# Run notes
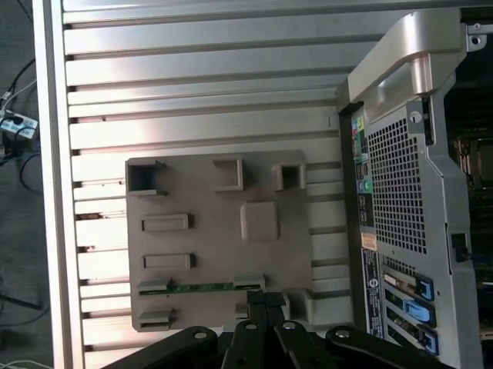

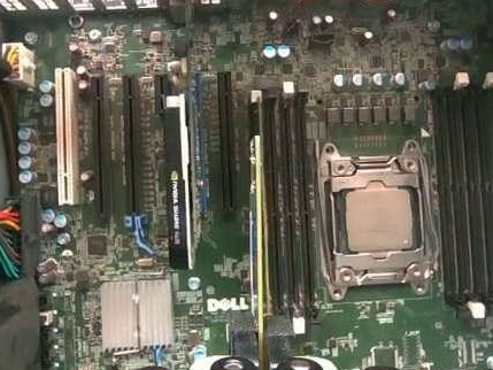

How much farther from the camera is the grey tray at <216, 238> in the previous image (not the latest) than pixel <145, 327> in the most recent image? 3.1 inches
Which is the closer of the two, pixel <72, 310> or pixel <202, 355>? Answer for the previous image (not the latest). Pixel <202, 355>
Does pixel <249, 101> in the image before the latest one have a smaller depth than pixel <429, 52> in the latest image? No
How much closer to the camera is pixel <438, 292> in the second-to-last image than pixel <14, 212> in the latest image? 1.6 inches
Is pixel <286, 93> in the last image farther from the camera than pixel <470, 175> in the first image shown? No
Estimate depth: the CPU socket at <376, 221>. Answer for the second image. 11.8 inches
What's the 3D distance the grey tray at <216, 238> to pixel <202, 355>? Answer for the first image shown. 10.1 inches
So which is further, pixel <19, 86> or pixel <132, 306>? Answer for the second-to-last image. Pixel <19, 86>
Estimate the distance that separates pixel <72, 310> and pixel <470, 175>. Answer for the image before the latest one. 19.9 inches
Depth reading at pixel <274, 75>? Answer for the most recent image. 11.9 inches
